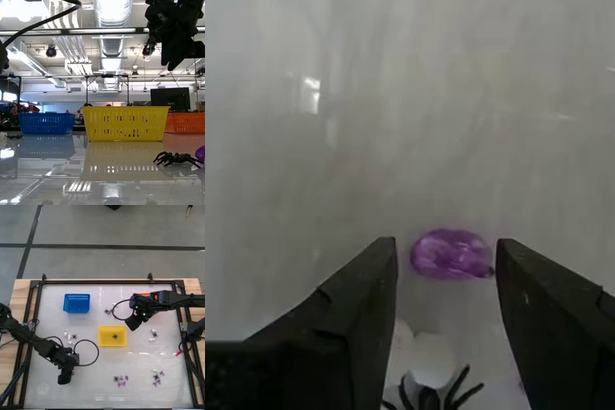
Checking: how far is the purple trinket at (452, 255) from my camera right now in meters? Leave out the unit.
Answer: 0.110
